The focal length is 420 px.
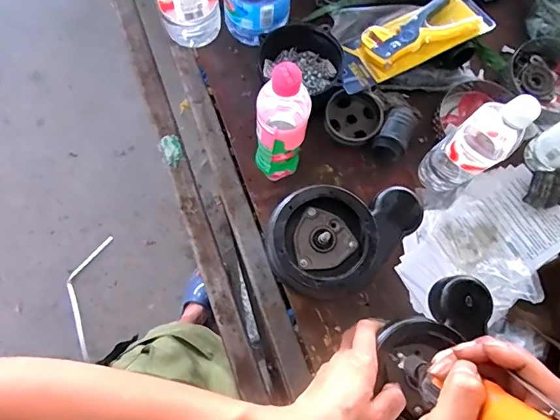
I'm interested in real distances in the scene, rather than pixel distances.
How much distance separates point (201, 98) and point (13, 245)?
1.054m

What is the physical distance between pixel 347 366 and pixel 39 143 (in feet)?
4.796

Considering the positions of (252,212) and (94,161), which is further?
(94,161)

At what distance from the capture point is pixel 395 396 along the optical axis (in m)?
0.381

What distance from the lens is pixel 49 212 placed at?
1.403 m

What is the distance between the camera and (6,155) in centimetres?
142.9

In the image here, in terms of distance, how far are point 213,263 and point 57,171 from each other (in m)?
1.102

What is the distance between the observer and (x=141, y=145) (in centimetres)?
151.7

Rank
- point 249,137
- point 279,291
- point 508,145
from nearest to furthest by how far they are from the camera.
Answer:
point 508,145 < point 279,291 < point 249,137

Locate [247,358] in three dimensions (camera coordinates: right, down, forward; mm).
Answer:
(-46, 207, 582)

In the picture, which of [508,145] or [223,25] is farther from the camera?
[223,25]

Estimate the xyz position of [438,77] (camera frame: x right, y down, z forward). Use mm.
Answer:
(257, -215, 679)

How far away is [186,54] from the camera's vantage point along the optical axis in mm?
701

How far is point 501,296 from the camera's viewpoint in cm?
57.8

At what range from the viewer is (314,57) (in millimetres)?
679

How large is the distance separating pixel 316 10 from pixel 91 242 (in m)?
1.076

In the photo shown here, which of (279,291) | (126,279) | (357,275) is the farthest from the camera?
(126,279)

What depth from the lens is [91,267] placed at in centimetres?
139.1

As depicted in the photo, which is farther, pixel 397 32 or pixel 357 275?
pixel 397 32

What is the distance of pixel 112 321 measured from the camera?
1.353 meters

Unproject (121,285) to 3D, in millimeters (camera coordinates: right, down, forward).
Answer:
(-526, 251, 1391)

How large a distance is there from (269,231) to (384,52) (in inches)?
15.19

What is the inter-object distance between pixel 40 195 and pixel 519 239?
1.415 m
